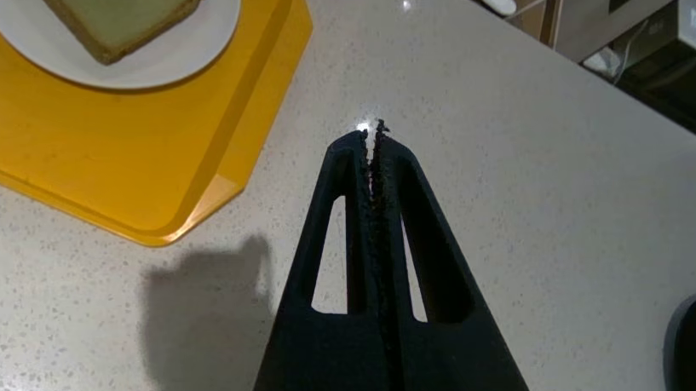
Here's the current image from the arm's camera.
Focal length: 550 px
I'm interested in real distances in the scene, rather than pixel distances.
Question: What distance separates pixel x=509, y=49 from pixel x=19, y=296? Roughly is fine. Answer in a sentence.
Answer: Measured point to point, pixel x=509, y=49 and pixel x=19, y=296 are 52 centimeters apart.

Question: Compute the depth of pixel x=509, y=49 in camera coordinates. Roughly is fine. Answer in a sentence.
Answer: From the viewpoint of this photo, pixel x=509, y=49 is 61 centimeters away.

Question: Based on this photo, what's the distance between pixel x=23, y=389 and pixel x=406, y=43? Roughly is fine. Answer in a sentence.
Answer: Going straight from pixel x=23, y=389 to pixel x=406, y=43 covers 44 centimeters.

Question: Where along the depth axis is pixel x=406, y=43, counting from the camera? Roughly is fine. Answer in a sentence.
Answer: From the lens, pixel x=406, y=43 is about 55 centimeters away.

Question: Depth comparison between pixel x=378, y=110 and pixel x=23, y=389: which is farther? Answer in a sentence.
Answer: Given pixel x=378, y=110 and pixel x=23, y=389, the farther one from the lens is pixel x=378, y=110.

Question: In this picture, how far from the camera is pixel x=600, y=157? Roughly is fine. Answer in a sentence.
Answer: From where the picture was taken, pixel x=600, y=157 is about 62 centimeters away.

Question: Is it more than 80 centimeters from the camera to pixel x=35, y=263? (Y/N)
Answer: N

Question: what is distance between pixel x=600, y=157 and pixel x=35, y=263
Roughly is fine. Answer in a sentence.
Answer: In the real scene, pixel x=600, y=157 and pixel x=35, y=263 are separated by 56 centimeters, point to point.

